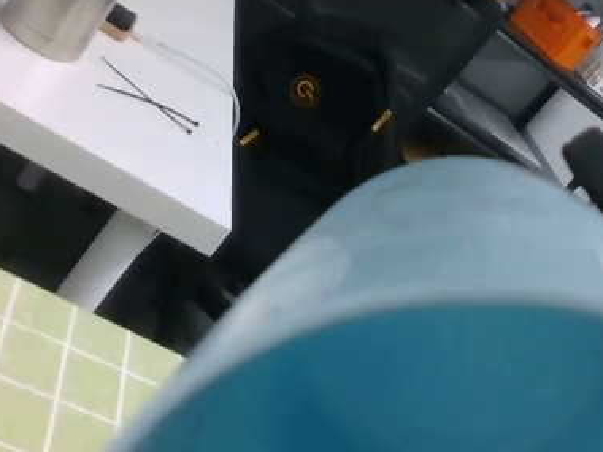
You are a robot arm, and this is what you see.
is the point at (248, 172) further away than 4 metres from cam
Reply YES or NO.
NO

Report the depth value at the point at (581, 19).
2.50 metres

Find the depth of the point at (3, 48).
0.88 metres

Is the point at (511, 18) less than 1 metre away from where the picture was taken? Reply YES or NO.
NO

For the point at (278, 197) and the point at (32, 329), how much farther from the camera is the first?
1.37 metres

What's the depth to the point at (42, 232)?
1.98 metres

Could you work out the distance between the point at (32, 329) and the point at (248, 172)?
1.36 metres

How far is the point at (278, 197) from the point at (581, 19)?
1.05 metres

